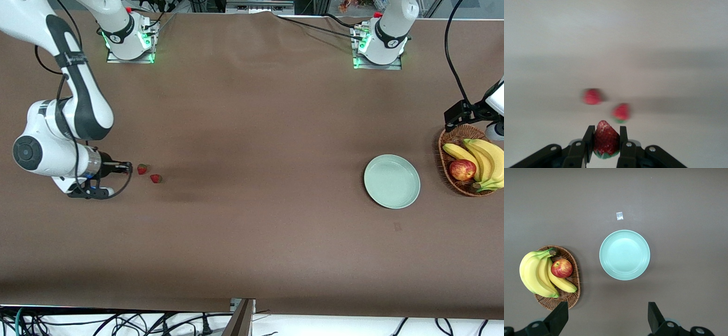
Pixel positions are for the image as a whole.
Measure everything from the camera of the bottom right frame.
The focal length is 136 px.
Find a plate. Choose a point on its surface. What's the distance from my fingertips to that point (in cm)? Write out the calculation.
Where the fingertips would meet: pixel (608, 304), depth ~ 16.4 cm
Plate: pixel (624, 254), depth ~ 54.6 cm
Ahead = object depth - fingertip depth = 54.6 - 16.4 = 38.2 cm
Right of the fingertips ~ 4.2 cm
Down from the fingertips ~ -5.8 cm
Total distance = sqrt(ahead**2 + right**2 + down**2) = sqrt(38.2**2 + 4.2**2 + (-5.8)**2) = 38.9 cm
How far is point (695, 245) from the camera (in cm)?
52.9
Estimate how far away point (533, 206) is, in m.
0.556
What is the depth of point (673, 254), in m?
0.538
